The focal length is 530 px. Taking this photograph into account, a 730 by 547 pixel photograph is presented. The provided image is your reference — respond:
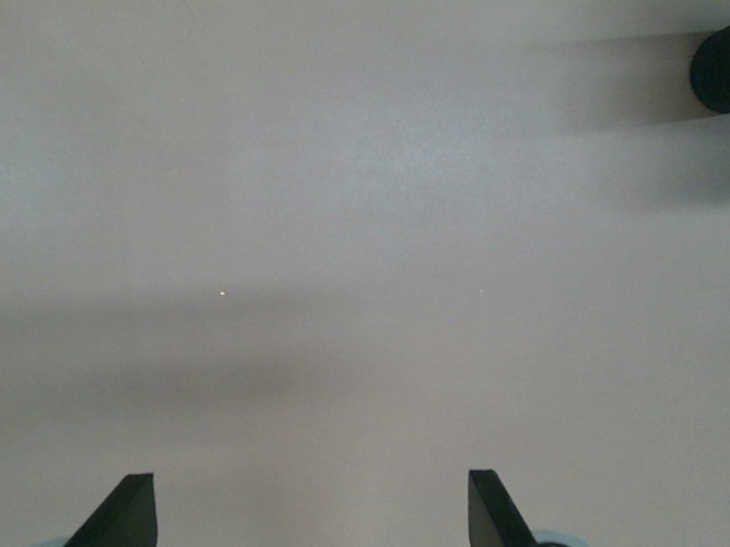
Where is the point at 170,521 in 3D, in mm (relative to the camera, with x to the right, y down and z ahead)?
(-249, 318, 661)

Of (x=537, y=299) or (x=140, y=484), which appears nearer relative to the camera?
(x=140, y=484)

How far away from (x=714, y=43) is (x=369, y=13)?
382 mm

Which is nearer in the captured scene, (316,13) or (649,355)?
(316,13)

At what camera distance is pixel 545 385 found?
0.667m

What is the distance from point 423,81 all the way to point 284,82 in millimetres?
159

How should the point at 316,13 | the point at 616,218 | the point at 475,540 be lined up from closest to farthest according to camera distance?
the point at 475,540 < the point at 316,13 < the point at 616,218

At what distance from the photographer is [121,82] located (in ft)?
1.966

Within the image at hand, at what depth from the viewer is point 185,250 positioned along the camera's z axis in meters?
0.624

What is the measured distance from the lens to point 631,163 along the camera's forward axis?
2.104 feet

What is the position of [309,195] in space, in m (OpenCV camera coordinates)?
(-0.066, -0.092, 0.625)

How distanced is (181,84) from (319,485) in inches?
20.23

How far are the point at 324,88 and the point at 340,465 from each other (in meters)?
0.459

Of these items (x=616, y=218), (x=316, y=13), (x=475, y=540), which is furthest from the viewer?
(x=616, y=218)

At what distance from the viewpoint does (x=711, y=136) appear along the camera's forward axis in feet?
2.109

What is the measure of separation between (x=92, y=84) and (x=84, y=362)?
1.079 ft

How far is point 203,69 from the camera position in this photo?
603 millimetres

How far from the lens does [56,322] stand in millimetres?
625

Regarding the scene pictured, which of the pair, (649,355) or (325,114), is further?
(649,355)

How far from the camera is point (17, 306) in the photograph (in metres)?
0.620

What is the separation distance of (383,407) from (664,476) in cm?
37.9

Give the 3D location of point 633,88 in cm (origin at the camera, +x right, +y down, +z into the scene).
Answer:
(31.3, -21.6, 63.1)

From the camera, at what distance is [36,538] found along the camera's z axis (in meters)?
0.655
